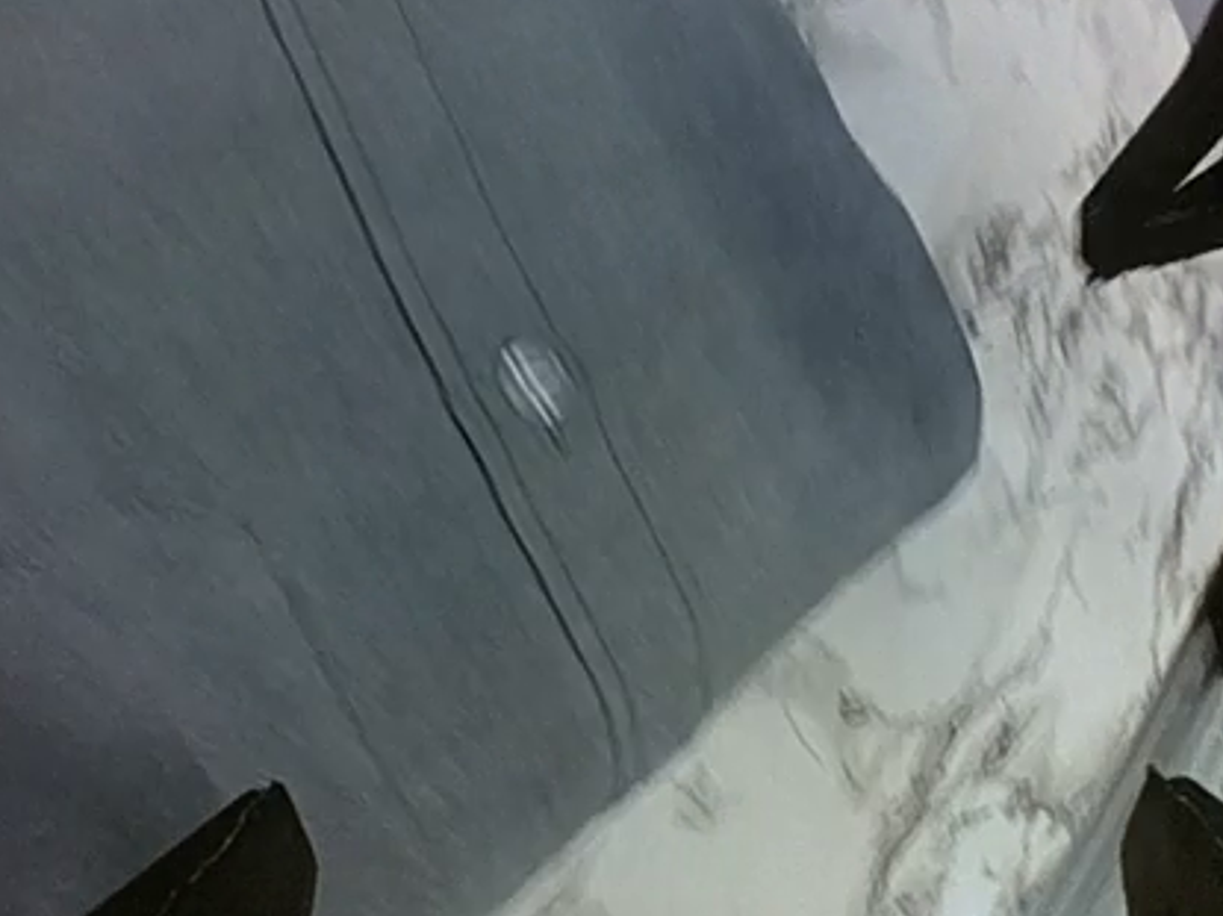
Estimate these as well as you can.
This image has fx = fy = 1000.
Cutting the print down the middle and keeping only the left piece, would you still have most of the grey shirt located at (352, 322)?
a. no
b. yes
b
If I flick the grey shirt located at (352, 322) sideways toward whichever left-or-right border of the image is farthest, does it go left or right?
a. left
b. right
b
